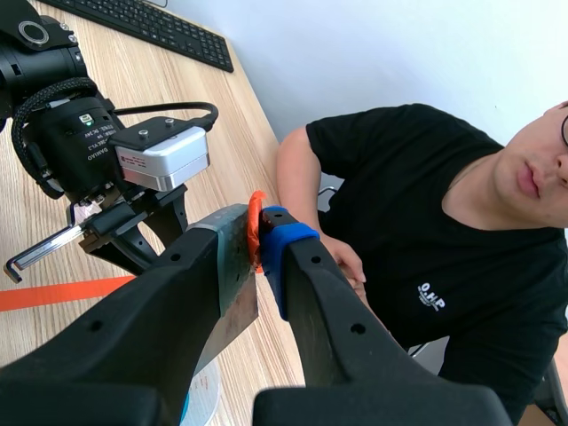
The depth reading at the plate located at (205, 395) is 32 cm.
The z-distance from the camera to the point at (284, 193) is 64 cm.
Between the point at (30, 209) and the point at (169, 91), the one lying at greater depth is the point at (169, 91).
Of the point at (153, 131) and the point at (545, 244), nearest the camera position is the point at (153, 131).
